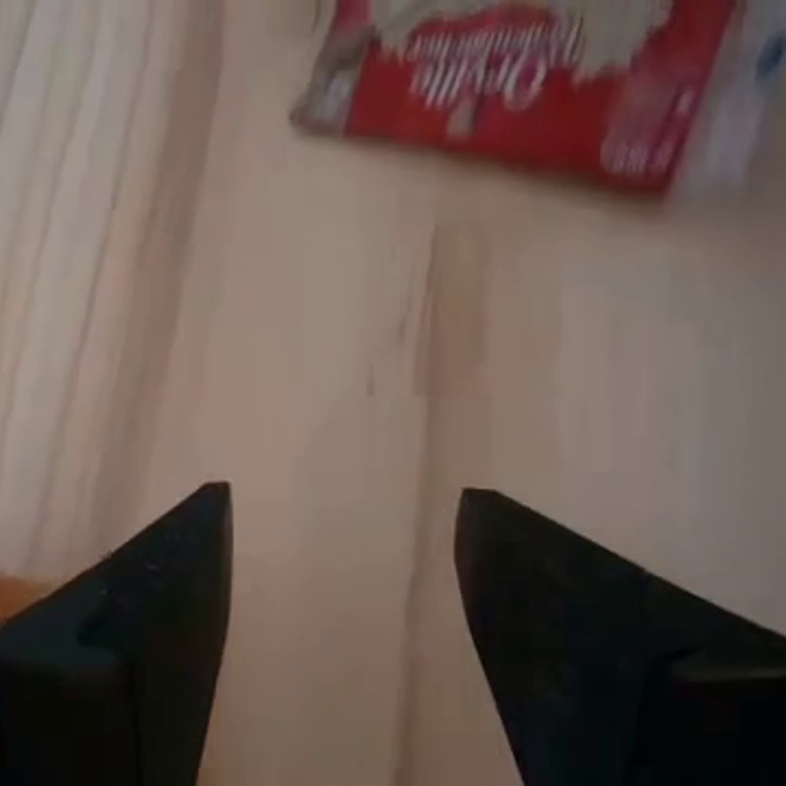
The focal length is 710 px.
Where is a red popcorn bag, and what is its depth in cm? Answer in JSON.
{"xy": [603, 90], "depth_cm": 27.9}
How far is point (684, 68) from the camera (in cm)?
27.1
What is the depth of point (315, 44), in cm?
35.4
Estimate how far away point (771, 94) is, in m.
0.26
